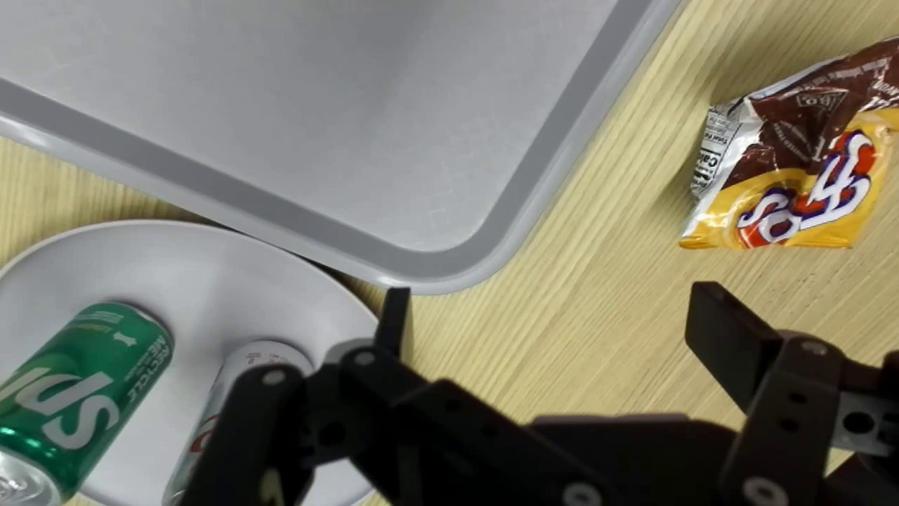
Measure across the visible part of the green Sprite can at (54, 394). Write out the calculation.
Real size ≈ 5.5 cm
Opposite edges: (19, 368), (114, 438)
Apparent size = sqrt((114 - 19)^2 + (438 - 368)^2) = 118 px
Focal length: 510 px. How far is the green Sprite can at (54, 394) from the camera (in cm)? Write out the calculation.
Depth = focal length * real size / apparent size = 510 * 5.5 / 118 = 23.8 cm
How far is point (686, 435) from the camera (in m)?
0.089
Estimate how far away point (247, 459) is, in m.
0.083
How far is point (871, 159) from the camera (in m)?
0.258
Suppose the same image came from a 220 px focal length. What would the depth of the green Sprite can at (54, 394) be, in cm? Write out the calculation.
Depth = focal length * real size / apparent size = 220 * 5.5 / 118 = 10.3 cm
